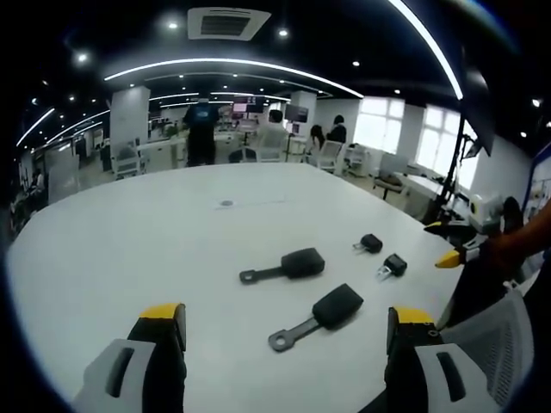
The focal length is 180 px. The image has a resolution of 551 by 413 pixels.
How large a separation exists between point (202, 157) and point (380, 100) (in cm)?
468.5

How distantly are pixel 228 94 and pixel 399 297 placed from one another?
6208mm

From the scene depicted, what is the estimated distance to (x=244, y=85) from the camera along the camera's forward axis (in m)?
4.53

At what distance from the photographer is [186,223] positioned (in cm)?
43.4

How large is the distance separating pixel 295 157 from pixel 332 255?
3653 mm

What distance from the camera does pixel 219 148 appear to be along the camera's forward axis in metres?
2.88

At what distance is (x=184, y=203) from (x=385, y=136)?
4898 millimetres

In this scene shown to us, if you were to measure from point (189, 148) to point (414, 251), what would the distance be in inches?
112.66

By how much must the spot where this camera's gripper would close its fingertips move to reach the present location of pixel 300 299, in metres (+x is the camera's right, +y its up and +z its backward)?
(0.026, -0.071, -0.165)

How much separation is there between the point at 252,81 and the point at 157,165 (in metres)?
3.95

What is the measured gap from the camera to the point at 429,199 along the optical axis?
1601mm

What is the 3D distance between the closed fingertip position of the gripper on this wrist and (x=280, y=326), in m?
0.15

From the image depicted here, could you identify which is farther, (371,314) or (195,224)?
(195,224)

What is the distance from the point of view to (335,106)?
494.8 centimetres

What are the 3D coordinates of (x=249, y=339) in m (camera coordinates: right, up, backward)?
(-0.046, -0.161, -0.209)

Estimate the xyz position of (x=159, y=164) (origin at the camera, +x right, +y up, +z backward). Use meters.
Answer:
(-2.110, 0.973, -2.480)

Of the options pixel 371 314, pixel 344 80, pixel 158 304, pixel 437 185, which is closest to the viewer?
pixel 158 304

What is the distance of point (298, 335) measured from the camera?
0.22m

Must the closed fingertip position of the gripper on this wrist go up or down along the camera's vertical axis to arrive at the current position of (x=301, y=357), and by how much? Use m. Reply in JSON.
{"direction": "down", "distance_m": 0.122}

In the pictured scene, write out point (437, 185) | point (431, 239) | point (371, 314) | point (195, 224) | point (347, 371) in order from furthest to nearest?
point (437, 185) > point (431, 239) > point (195, 224) > point (371, 314) > point (347, 371)

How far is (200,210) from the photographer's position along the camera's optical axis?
0.50 m

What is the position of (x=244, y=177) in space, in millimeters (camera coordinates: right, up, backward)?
(-180, 203, -809)

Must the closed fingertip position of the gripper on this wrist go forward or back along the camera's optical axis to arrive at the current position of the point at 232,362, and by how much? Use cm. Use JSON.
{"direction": "forward", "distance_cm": 5.8}

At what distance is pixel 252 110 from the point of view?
3.40 m

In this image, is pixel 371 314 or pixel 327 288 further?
pixel 327 288

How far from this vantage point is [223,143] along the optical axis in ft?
9.47

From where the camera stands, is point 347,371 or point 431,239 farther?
point 431,239
